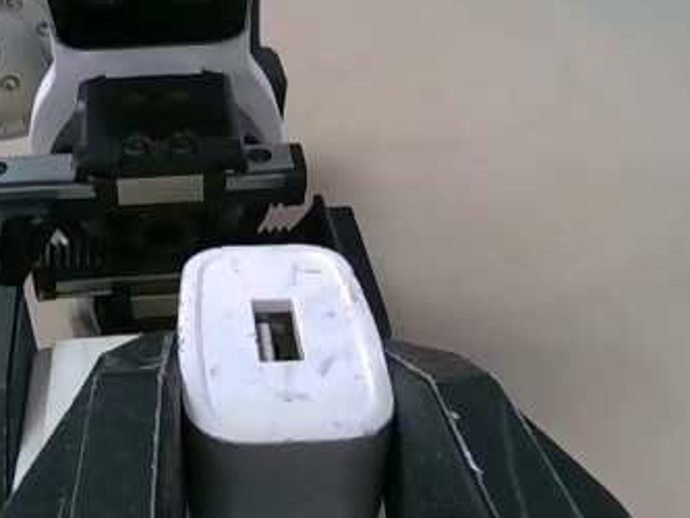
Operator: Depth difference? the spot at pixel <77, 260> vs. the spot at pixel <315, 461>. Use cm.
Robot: 9.0 cm.
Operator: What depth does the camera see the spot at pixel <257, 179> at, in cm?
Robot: 16.4 cm.
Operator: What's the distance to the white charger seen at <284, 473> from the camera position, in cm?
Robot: 8.1 cm.
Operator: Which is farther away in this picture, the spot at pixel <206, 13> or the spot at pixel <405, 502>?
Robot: The spot at pixel <206, 13>.
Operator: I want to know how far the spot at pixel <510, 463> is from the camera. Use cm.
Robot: 7.1 cm.
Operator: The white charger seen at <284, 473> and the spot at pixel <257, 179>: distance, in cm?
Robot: 9.1 cm.
